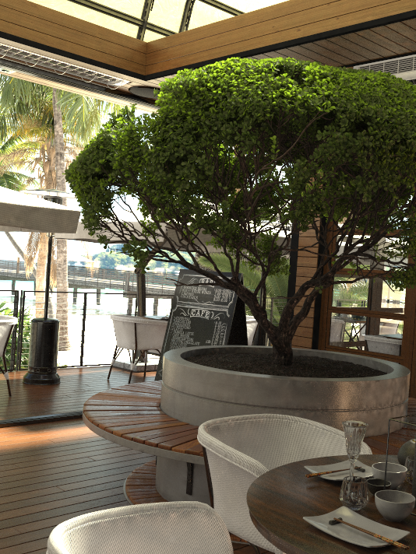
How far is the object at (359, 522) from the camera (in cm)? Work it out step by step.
Edge pixels: (303, 518), (409, 533)
Actual size ~ 28.2 cm
Size in pixels = sqrt((409 - 303)**2 + (533 - 518)**2) = 107 px
Focal length ~ 690 px
Distance from the camera = focal length * actual size / size in pixels = 690 * 28.2 / 107 = 181.9 cm
